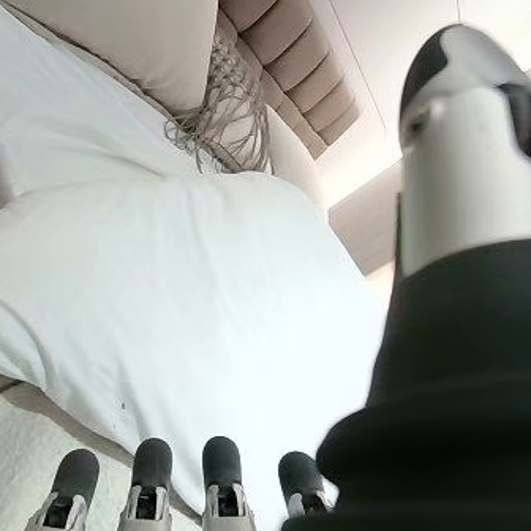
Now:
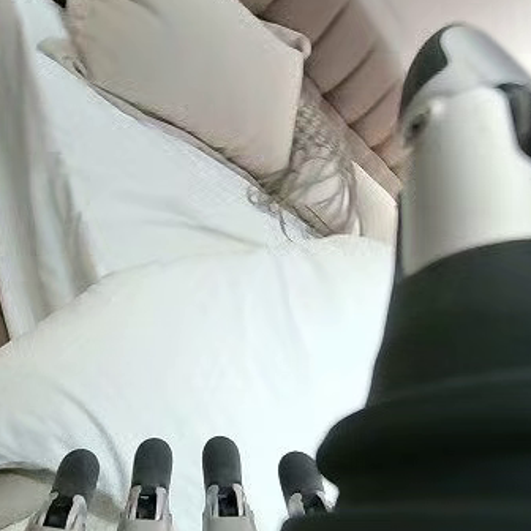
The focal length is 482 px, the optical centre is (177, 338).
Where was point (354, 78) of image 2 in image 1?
[269, 17]
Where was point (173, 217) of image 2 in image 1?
[89, 145]
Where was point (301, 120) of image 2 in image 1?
[217, 57]
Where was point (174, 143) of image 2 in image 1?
[90, 70]
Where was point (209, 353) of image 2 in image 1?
[124, 265]
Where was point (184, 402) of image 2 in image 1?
[101, 305]
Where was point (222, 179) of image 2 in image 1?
[138, 111]
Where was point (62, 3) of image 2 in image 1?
out of view
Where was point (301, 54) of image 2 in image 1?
out of view
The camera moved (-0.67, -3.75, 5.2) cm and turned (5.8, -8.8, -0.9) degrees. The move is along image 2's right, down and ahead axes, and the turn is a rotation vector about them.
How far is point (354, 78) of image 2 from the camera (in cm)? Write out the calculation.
Match in image 1: (269, 17)
Lens distortion: small
With the camera's turn undone = (269, 17) rotated by (-5.8, 8.8, 0.9) degrees = (345, 74)
Disparity in x = 345 − 354 = -9 px, too small to triangulate
Depth ≈ 135.8 cm
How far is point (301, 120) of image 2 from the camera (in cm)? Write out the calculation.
Match in image 1: (217, 57)
Lens distortion: small
With the camera's turn undone = (217, 57) rotated by (-5.8, 8.8, 0.9) degrees = (293, 114)
Disparity in x = 293 − 301 = -8 px, too small to triangulate
Depth ≈ 118.2 cm
